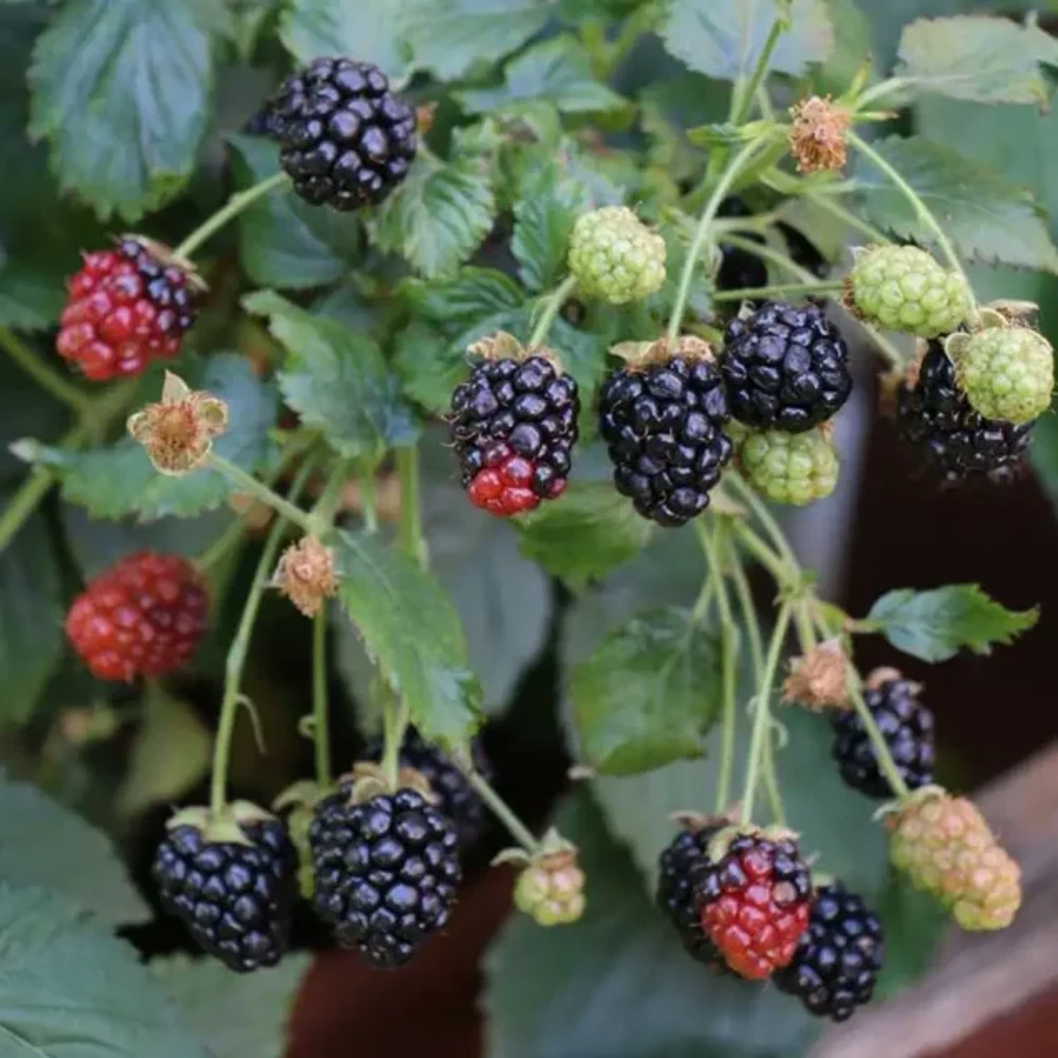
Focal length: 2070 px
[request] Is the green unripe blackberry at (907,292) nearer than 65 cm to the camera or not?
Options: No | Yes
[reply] Yes
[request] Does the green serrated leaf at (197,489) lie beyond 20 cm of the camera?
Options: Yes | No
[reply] Yes
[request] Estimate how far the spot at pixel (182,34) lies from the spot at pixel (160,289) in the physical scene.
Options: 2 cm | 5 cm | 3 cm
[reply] 5 cm
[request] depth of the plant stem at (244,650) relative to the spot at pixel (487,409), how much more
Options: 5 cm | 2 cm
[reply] 5 cm
